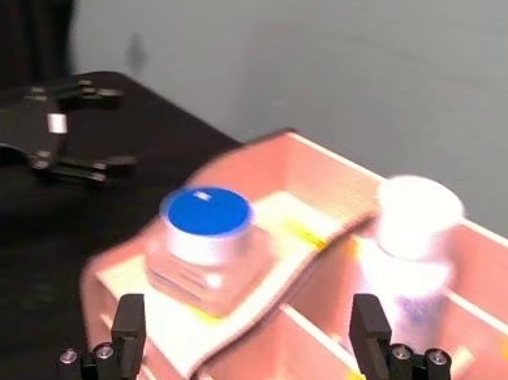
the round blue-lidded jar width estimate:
0.048 m
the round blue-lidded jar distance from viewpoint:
0.297 m
